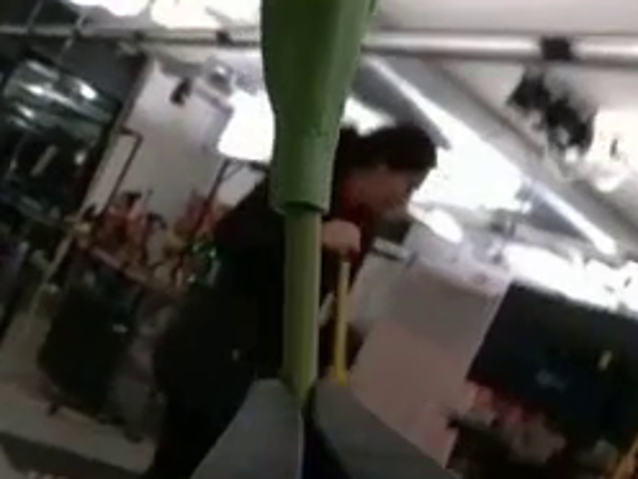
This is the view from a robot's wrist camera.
Give me the depth of pixel <140, 117>. In m, please. Answer in JSON.
Answer: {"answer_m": 4.45}
How far is pixel <140, 148> from where the picture was taken? In m, please. Answer in JSON.
Answer: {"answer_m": 4.42}
What's the distance to pixel <14, 245> from the camera position? In m, please. Answer in JSON.
Answer: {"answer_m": 4.22}
Estimate the distance from the camera to pixel <502, 101>. In m, please. Answer in JSON.
Answer: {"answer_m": 4.66}
how far away is pixel <119, 243> from the camera in this shot
In m, please. Answer in JSON.
Answer: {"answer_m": 4.33}
how far away is pixel <150, 209> from the camera in this shot
In m, please. Answer in JSON.
Answer: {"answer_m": 4.39}
